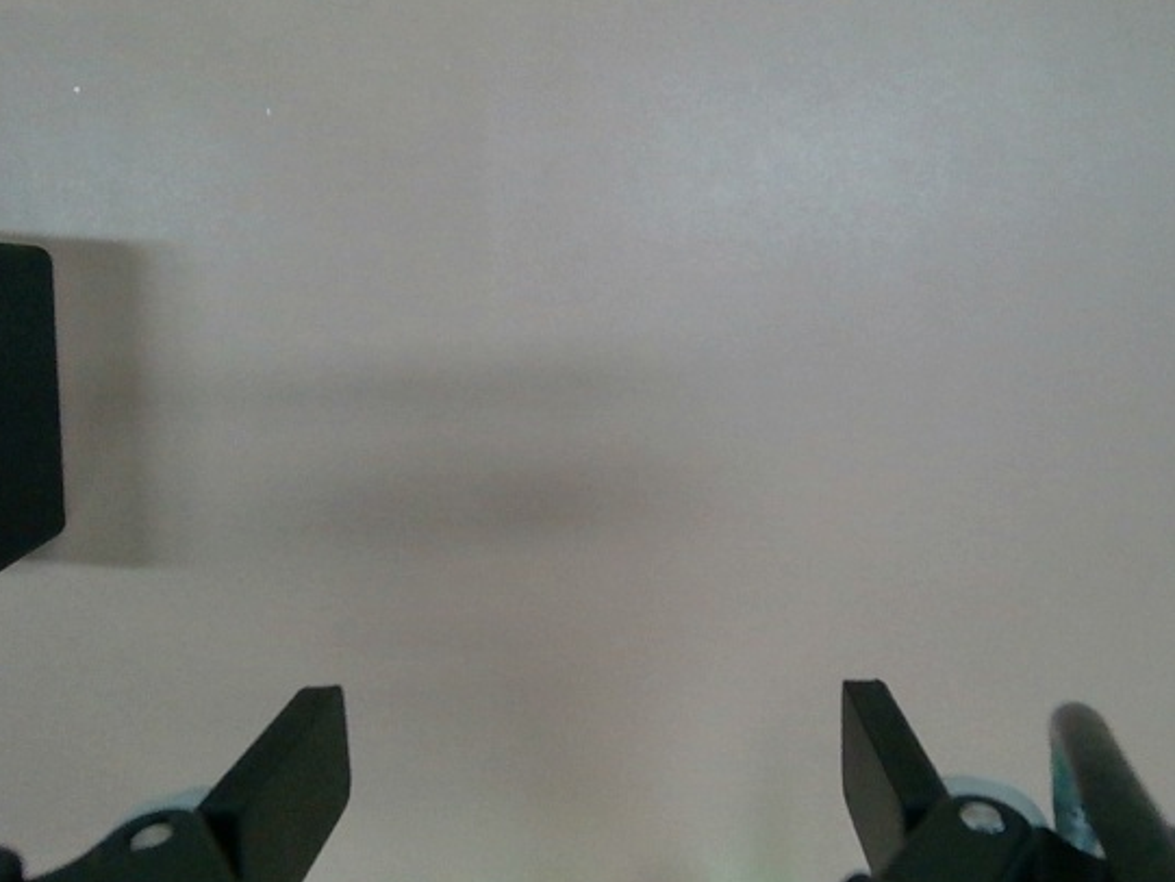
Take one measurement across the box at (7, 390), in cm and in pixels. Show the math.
Physical span ~ 22.4 cm
Endpoints: (7, 244), (7, 568)
Apparent span = 568 - 244 = 324 px
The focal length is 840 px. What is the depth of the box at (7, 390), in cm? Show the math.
Depth = focal length * physical span / apparent span = 840 * 22.4 / 324 = 58.1 cm
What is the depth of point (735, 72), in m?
0.591
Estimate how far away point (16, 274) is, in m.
0.571
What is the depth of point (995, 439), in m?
0.631
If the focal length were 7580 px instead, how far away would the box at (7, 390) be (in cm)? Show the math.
Depth = focal length * physical span / apparent span = 7580 * 22.4 / 324 = 524.0 cm
